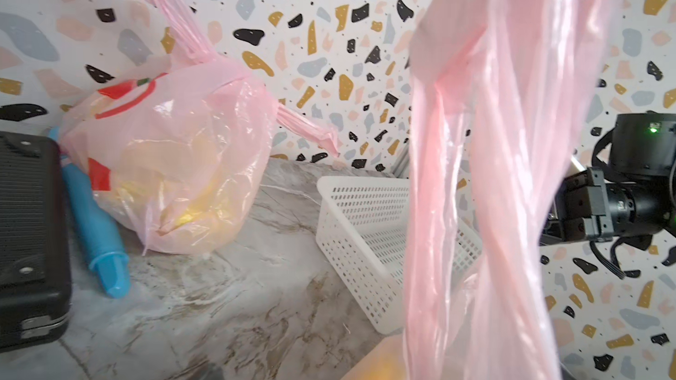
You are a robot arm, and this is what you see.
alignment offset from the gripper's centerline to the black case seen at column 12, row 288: Left 26.0 cm; down 6.1 cm.
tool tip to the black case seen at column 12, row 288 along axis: 10.7 cm.
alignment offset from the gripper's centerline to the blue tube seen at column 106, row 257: Left 26.5 cm; down 9.3 cm.
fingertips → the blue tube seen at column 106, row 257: 33.5 cm.
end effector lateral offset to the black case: Left 26.0 cm.
